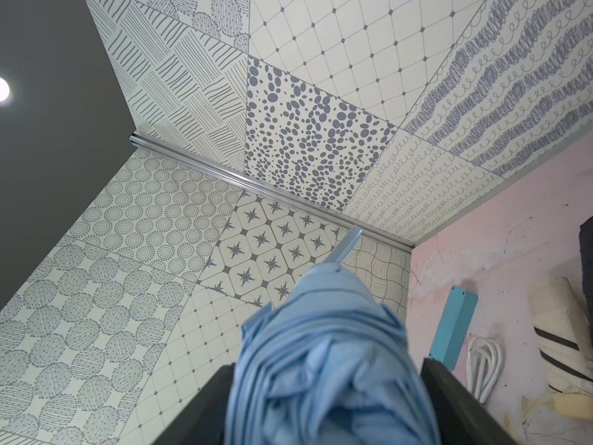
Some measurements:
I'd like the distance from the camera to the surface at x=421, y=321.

~68.1 centimetres.

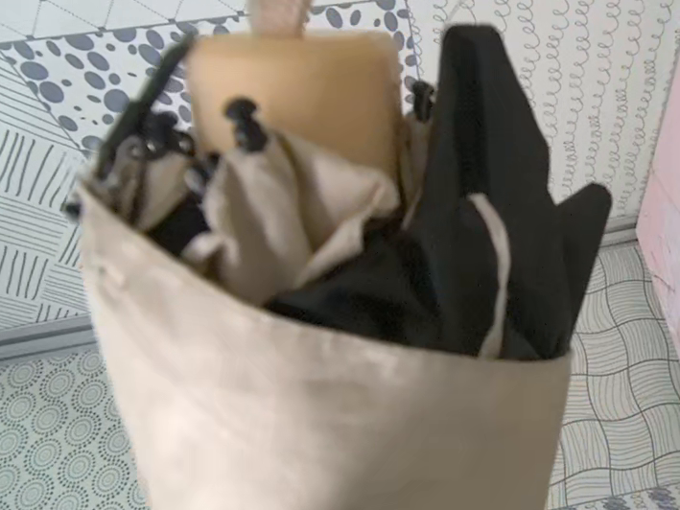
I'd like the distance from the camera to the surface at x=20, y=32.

~64.2 centimetres.

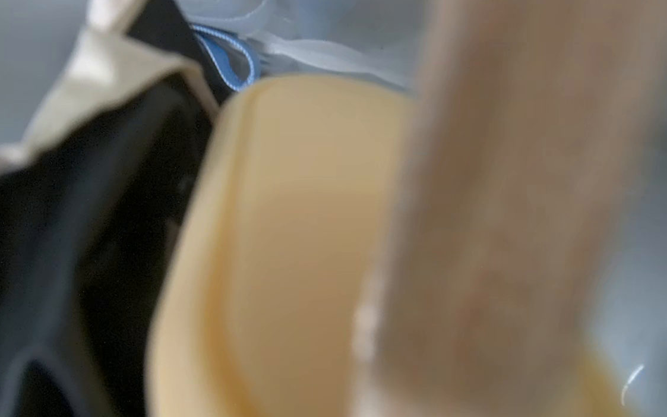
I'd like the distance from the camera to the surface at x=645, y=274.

~18.7 centimetres.

